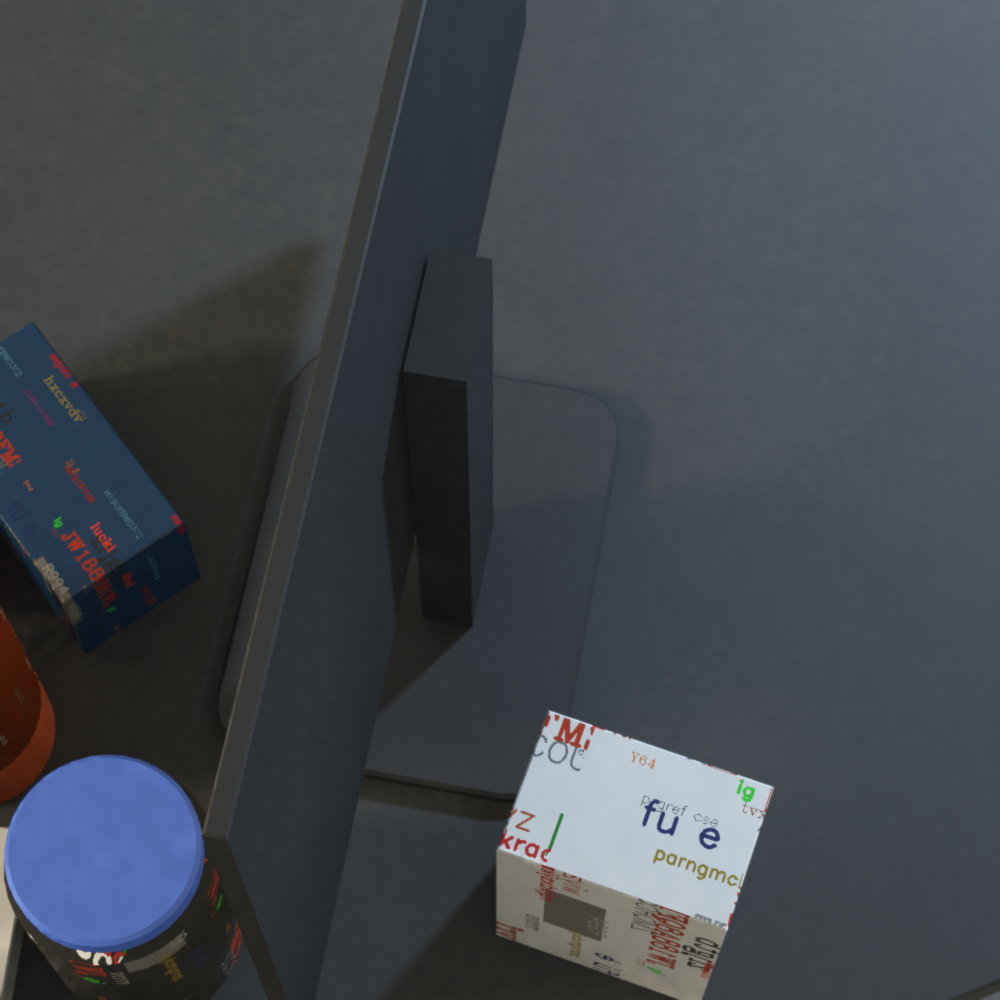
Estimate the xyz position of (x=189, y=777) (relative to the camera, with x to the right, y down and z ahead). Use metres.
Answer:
(-0.149, 0.133, 1.169)

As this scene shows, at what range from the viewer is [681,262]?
128.2cm

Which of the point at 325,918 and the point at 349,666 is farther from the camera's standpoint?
the point at 325,918

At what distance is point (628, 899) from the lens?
99.9 centimetres

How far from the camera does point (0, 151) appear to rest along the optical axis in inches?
51.50

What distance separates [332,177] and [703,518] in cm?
27.6

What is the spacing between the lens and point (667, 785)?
3.325 feet

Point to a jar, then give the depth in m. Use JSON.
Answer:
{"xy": [120, 883], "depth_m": 0.997}

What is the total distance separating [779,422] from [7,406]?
15.23 inches

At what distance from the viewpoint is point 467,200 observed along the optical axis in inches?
42.72

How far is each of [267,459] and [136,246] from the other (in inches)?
5.66

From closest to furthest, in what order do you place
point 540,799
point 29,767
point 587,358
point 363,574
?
1. point 363,574
2. point 540,799
3. point 29,767
4. point 587,358

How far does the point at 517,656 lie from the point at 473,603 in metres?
0.036

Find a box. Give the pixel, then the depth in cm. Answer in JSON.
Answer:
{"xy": [81, 500], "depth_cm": 114.8}

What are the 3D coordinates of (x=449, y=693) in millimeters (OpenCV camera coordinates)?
(-24, 93, 1176)

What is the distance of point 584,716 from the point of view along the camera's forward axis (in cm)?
118.2

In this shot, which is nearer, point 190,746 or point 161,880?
point 161,880

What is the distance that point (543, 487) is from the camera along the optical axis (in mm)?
1219

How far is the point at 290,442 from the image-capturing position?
1229 mm
